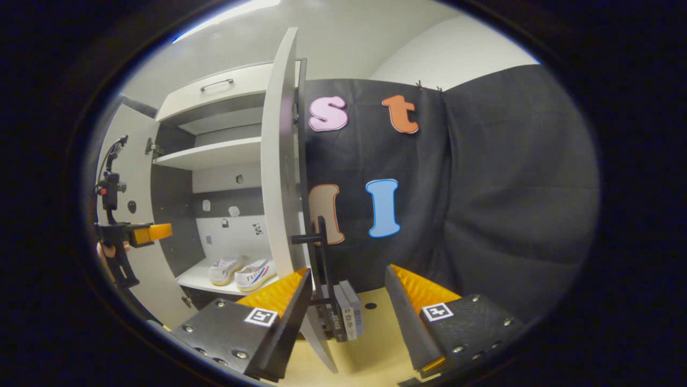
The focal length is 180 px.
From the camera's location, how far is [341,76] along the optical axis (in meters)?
2.065

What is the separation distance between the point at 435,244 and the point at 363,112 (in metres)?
0.832

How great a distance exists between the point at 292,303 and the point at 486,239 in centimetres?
74.6

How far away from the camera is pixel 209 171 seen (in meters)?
0.553

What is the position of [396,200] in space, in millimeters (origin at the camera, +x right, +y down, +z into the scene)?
(230, 12, 731)

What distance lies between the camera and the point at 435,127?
75.8cm

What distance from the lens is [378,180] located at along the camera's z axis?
72.7 cm

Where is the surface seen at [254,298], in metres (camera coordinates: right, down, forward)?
(-0.058, 0.074, 0.082)

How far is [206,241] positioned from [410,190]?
0.953 meters

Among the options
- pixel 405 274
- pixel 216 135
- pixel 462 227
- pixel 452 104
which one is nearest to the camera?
pixel 405 274

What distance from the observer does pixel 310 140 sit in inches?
28.17

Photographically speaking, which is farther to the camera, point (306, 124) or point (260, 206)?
point (306, 124)

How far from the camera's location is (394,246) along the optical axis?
28.98 inches

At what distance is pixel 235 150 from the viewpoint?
37.7 cm

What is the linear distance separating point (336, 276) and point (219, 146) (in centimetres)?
74.6

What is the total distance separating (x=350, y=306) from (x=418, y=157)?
0.743 meters

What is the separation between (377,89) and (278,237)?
1022mm

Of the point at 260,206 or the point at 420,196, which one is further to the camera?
the point at 420,196

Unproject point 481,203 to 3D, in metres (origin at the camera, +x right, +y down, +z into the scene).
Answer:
(0.576, 0.030, 0.557)

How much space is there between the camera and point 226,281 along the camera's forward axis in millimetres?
370

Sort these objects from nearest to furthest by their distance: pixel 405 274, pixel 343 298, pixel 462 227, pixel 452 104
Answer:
1. pixel 405 274
2. pixel 343 298
3. pixel 462 227
4. pixel 452 104

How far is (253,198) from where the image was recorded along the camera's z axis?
607 millimetres

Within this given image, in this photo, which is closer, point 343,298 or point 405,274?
point 405,274
